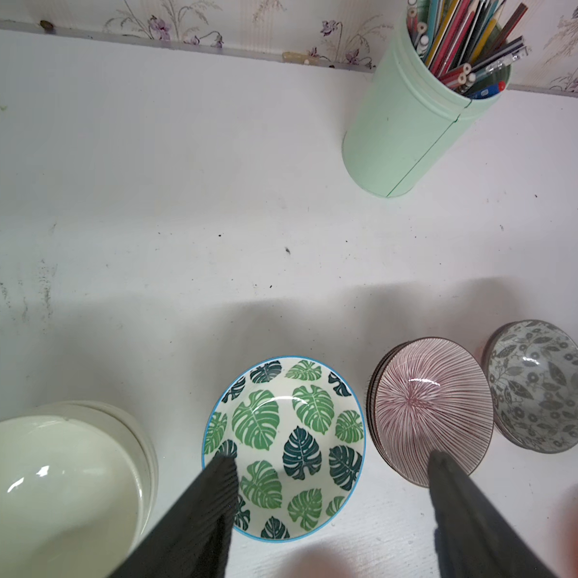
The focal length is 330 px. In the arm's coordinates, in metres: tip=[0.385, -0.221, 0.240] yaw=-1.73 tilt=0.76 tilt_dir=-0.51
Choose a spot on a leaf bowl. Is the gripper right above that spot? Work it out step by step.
Leaf bowl: pixel (273, 415)
Going straight down, the gripper lands at: (262, 403)
Error right in the picture ≈ 0.011 m
Error up in the picture ≈ -0.009 m
Picture right, in the arm's axes = (cos(yaw), sin(yaw)) = (cos(-1.73), sin(-1.73)) = (-0.159, -0.987)
Picture up, in the arm's axes = (-sin(yaw), cos(yaw)) = (0.987, -0.159)
Move = error right × picture right + error up × picture up = 0.011 × (-0.159, -0.987) + (-0.009) × (0.987, -0.159) = (-0.011, -0.009) m
Goal = tip + move = (0.385, -0.221) + (-0.011, -0.009) = (0.374, -0.230) m
Length of the move = √((-0.011)² + (-0.009)²) = 0.014 m
Lined up (within 0.02 m)? 0.014 < 0.02, so yes
